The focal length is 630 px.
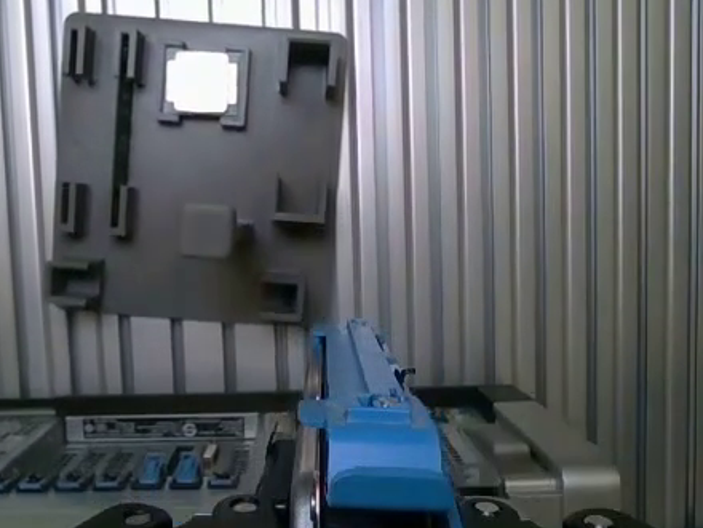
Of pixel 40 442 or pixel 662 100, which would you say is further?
pixel 662 100

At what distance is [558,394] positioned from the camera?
49.4cm

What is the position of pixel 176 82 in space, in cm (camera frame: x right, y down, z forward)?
(-12.4, -12.8, 43.5)

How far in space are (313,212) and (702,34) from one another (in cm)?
32.3

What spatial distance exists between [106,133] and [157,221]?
0.07 metres

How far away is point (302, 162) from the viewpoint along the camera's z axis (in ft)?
1.50

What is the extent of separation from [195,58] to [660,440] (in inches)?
17.97

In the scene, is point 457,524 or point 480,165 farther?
point 480,165

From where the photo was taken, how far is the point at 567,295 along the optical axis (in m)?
0.49

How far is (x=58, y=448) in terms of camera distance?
408 mm

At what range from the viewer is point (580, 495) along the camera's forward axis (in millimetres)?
321

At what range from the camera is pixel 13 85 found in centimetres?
44.3

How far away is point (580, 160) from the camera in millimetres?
487

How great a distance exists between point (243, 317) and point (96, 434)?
5.40 inches

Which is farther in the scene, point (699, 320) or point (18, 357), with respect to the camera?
point (699, 320)

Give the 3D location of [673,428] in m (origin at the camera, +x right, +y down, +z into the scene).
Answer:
(0.251, 0.128, 0.504)

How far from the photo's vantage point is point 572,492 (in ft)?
1.05

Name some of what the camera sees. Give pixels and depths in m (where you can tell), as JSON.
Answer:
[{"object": "open computer case", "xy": [111, 442]}, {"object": "slatted table", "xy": [588, 202], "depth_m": 0.489}, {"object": "small square silver chip", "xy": [202, 80], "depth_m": 0.436}, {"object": "disk", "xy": [307, 506], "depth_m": 0.100}, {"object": "grey fixture tray", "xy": [202, 202]}]
